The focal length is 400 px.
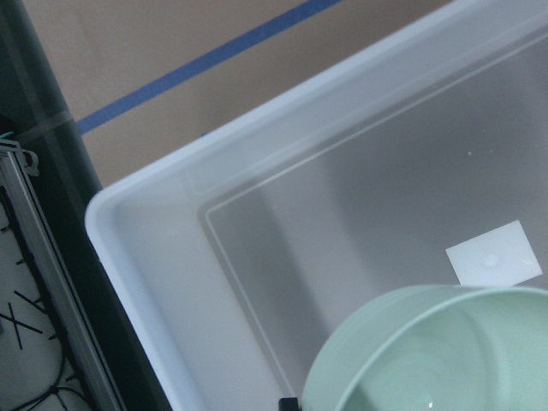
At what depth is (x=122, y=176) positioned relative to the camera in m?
0.265

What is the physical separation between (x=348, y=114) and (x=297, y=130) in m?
0.033

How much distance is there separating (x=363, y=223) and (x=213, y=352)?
12.7 centimetres

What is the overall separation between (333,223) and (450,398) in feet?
0.361

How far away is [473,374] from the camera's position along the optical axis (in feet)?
0.620

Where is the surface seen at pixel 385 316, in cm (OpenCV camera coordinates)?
(4.8, 4.7, 17.3)

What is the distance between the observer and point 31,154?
1067 millimetres

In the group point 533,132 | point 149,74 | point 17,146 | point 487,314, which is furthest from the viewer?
point 17,146

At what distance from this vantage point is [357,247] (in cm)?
24.4

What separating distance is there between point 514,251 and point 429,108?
0.319ft

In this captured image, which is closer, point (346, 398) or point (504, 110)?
point (346, 398)

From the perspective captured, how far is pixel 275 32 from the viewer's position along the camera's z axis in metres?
0.249

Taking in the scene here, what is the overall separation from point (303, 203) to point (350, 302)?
6.8 centimetres

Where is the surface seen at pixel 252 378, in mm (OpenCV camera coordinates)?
(-14, 109, 255)

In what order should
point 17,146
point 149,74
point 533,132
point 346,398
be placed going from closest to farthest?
1. point 346,398
2. point 533,132
3. point 149,74
4. point 17,146

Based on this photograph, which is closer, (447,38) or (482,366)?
(482,366)

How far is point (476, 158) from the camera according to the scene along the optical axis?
234 millimetres

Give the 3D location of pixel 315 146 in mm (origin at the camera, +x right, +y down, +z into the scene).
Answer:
(25, -38, 247)

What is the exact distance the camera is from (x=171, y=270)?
260 mm

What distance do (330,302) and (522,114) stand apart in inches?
6.23

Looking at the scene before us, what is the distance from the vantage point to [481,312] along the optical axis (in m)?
0.182

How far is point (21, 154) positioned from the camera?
3.426 feet

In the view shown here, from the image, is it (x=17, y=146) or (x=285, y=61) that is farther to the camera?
(x=17, y=146)
